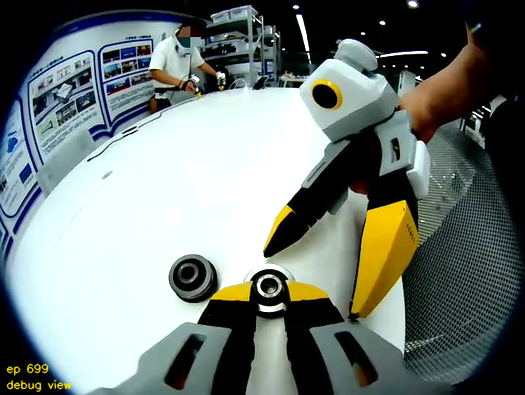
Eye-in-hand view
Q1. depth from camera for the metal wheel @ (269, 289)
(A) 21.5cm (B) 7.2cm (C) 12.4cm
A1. (C) 12.4cm

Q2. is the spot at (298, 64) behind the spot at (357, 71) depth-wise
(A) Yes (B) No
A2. (A) Yes

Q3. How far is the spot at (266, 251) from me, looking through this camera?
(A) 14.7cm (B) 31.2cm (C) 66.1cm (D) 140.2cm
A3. (A) 14.7cm

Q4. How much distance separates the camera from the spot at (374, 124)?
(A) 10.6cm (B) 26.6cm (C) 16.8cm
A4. (A) 10.6cm

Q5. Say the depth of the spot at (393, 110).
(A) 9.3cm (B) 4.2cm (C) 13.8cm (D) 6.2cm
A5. (A) 9.3cm

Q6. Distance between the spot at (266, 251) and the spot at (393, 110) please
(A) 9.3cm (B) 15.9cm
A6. (B) 15.9cm

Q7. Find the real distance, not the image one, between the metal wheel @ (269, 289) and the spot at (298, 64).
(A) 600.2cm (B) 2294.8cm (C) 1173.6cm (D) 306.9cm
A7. (A) 600.2cm

